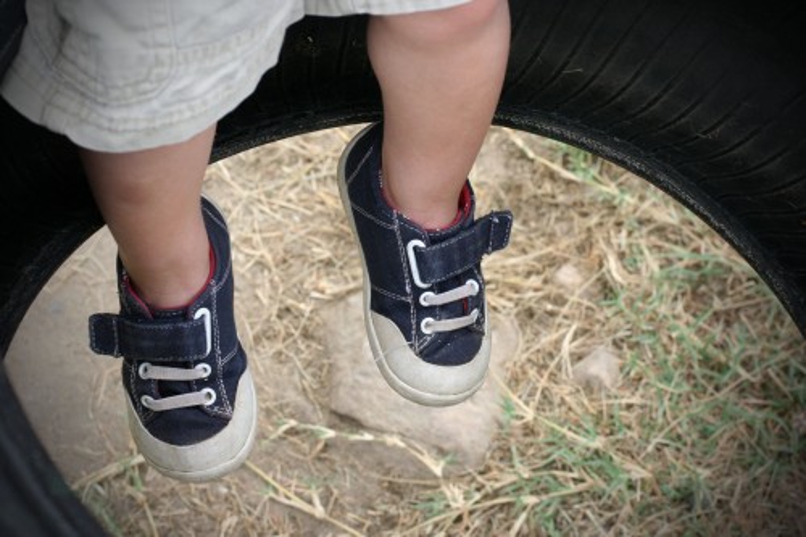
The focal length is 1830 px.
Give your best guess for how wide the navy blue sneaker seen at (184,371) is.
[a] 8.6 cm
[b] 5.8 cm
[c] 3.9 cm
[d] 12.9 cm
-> b
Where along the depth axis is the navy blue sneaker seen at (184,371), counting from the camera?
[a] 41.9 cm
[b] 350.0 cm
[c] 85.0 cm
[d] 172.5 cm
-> c
